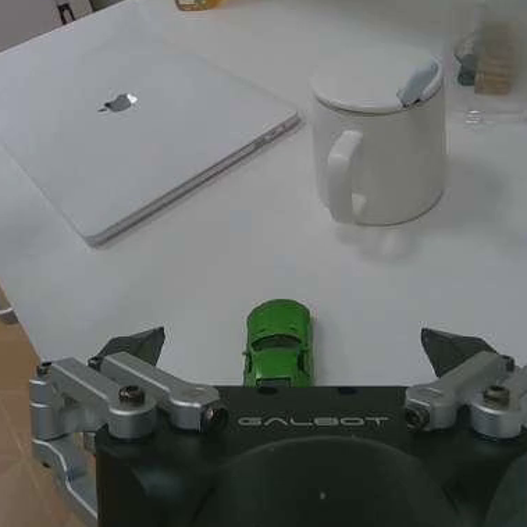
the slim silver laptop vs the tiny green toy car closest	the tiny green toy car
grip width for the white lidded mug	87 mm
distance the white lidded mug to the slim silver laptop	247 mm
